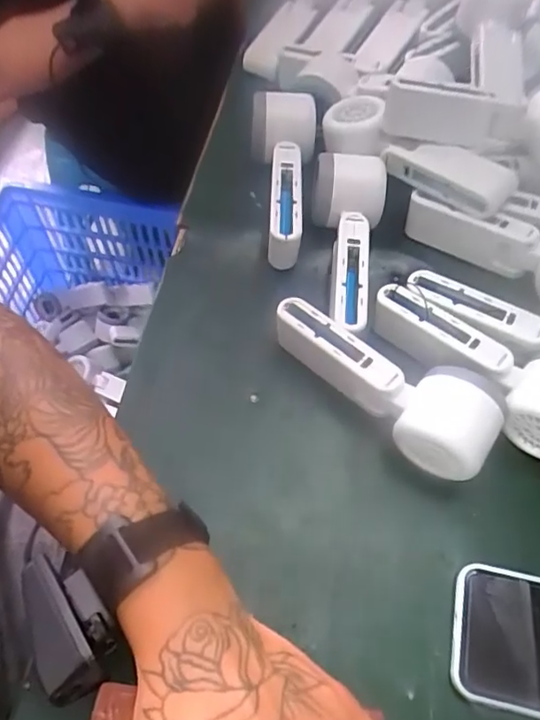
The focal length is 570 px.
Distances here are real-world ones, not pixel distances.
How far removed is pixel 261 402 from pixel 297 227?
0.137m

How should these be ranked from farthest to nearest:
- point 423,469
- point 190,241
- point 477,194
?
point 190,241 > point 477,194 > point 423,469

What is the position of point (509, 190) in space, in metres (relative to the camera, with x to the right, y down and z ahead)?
(0.183, -0.130, 0.438)

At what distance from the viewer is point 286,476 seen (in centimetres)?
38.5

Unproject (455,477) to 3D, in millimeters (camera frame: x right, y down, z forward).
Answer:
(118, 74, 363)

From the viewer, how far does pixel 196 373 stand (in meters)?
0.425

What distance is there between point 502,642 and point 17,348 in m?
0.331

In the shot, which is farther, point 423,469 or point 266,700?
point 423,469

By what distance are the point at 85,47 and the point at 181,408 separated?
37.4cm

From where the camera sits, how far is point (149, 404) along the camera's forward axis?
0.426 m

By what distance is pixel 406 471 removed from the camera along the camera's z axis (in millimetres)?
383

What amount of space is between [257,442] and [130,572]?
0.140 m

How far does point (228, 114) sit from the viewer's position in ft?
2.090

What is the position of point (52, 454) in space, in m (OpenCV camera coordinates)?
(-0.117, 0.051, 0.310)

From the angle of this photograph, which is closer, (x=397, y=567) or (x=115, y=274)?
(x=397, y=567)

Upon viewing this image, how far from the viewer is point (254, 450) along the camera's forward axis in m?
0.395

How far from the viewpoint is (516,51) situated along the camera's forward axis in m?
0.515

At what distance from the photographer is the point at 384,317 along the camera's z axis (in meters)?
0.408

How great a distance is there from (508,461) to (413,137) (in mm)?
249

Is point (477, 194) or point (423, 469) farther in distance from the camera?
point (477, 194)

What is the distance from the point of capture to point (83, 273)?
1036mm

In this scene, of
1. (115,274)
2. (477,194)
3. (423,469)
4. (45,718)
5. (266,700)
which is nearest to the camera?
(266,700)

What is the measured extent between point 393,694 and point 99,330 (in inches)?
31.24
